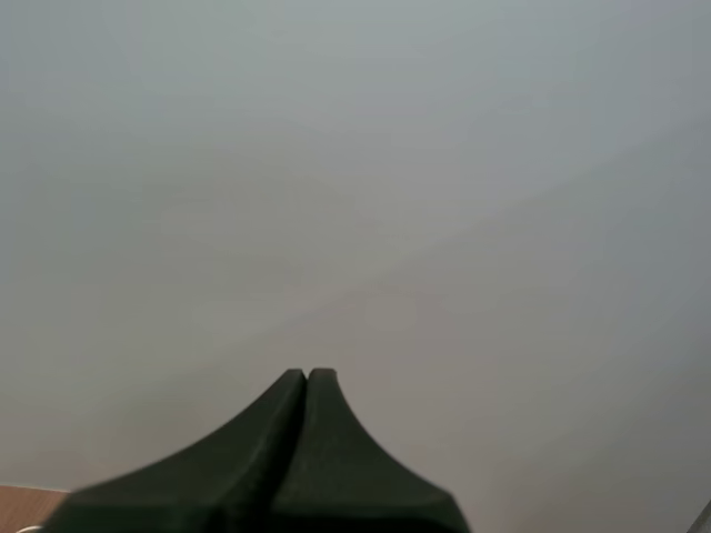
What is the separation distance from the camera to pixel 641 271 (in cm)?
35.5

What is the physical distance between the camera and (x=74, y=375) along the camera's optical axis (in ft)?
1.40

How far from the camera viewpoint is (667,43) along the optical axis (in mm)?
291

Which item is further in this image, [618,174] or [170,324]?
[170,324]

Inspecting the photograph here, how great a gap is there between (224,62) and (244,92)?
0.02 m

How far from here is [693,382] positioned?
1.315 feet

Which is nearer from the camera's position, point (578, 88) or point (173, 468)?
point (173, 468)

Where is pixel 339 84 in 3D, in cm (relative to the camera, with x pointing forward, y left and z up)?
(30.2, 1.3, 13.1)

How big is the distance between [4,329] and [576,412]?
0.56 m

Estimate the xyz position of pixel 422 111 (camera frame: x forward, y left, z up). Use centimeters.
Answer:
(30.9, -4.6, 11.5)

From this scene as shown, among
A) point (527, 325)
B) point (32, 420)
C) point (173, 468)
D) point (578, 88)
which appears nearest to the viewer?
point (173, 468)

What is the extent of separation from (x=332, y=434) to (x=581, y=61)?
12.61 inches

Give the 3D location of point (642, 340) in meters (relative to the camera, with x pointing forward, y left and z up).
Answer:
(0.383, -0.255, -0.062)

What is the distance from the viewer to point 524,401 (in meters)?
0.42

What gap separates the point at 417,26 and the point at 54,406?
496mm

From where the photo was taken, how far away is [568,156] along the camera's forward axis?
319mm

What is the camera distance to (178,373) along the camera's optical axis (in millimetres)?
418

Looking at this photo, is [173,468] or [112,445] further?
[112,445]

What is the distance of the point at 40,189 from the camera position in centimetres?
34.1

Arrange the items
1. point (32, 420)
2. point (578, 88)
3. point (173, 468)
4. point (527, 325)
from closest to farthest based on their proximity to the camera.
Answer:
1. point (173, 468)
2. point (578, 88)
3. point (527, 325)
4. point (32, 420)

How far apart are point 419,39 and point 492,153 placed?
0.314ft

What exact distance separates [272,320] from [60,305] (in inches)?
7.70

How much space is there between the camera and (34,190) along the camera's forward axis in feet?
1.12
